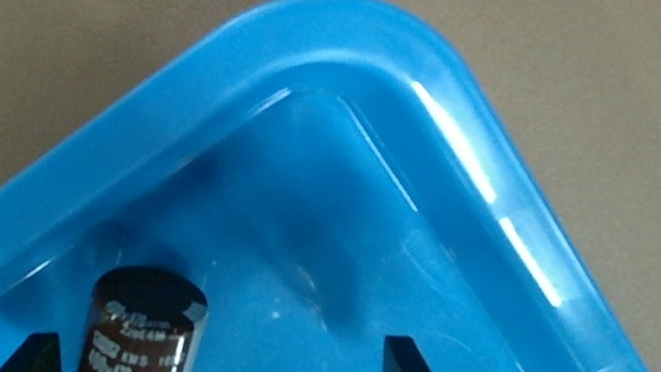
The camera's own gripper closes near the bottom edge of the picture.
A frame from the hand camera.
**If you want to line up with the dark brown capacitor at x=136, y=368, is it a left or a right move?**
left

